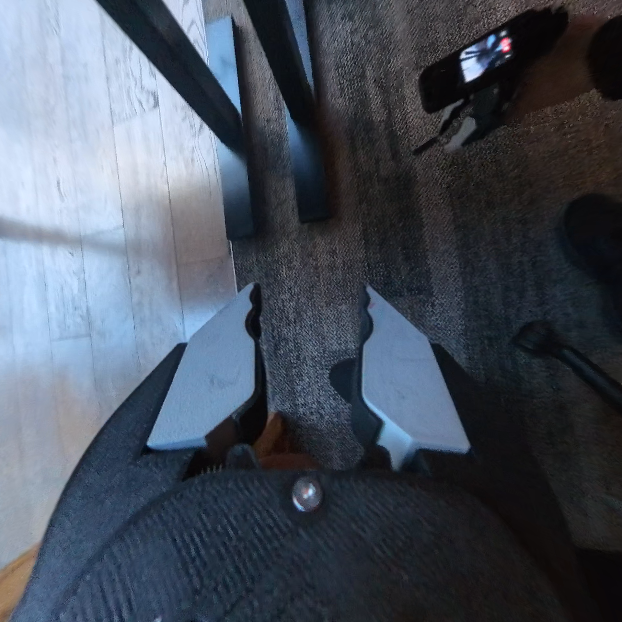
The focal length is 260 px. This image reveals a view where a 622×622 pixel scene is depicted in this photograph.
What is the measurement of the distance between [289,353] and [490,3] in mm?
870

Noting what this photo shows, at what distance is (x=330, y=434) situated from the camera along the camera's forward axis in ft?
2.068

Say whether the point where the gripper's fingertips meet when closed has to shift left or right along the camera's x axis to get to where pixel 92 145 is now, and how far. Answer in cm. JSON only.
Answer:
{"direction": "left", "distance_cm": 66.3}

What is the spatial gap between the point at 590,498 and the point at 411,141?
2.691ft

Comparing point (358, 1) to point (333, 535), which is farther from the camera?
point (358, 1)

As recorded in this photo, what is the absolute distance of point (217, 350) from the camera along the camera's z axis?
8.8cm

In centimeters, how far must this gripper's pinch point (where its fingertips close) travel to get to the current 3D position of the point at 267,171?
62.2

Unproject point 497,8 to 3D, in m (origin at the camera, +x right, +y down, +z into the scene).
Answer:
(0.387, -0.629, 0.542)

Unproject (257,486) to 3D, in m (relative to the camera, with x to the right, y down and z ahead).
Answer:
(-0.010, 0.034, 0.051)

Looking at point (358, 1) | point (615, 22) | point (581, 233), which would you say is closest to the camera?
point (615, 22)

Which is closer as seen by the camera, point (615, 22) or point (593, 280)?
point (615, 22)

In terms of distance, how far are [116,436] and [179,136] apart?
89.3 cm

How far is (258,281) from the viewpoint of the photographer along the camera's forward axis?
26.40 inches

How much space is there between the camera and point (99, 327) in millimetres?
792

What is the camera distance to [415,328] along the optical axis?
10.0 centimetres

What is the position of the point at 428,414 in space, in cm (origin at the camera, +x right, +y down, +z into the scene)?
(3.1, 2.7, 6.8)

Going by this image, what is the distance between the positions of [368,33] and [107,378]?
44.89 inches

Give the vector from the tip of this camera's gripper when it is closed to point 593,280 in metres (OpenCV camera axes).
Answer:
(0.552, -0.044, 0.358)

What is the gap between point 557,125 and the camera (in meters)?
0.521

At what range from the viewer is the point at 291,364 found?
65.1cm

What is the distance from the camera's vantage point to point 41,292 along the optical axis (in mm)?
846

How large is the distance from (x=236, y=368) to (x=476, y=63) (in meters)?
0.392

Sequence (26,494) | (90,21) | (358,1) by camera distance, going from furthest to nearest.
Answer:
(26,494), (90,21), (358,1)

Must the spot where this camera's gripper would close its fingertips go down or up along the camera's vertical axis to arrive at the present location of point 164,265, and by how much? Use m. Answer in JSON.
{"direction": "up", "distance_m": 0.114}

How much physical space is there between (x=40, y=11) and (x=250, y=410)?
151.2 cm

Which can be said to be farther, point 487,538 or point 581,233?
point 581,233

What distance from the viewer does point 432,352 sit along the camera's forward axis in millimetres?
88
